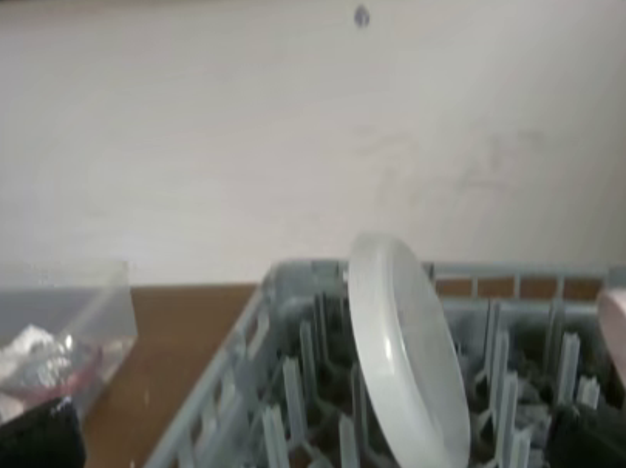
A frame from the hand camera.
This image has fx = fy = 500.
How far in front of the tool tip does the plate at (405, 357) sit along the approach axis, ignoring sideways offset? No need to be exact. approximately 16 cm
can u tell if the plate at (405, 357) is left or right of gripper right
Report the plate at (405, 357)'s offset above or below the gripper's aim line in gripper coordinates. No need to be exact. down: 11 cm
